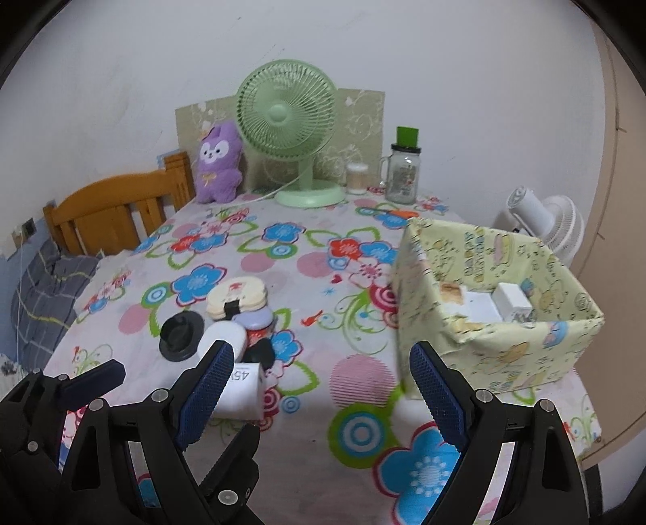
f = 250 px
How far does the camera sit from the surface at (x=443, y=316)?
13.3 cm, roughly.
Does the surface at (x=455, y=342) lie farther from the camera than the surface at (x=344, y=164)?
no
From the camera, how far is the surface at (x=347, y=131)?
I'd say 58.0 cm.
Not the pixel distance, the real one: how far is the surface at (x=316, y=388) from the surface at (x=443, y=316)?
The distance is about 12.5 cm.
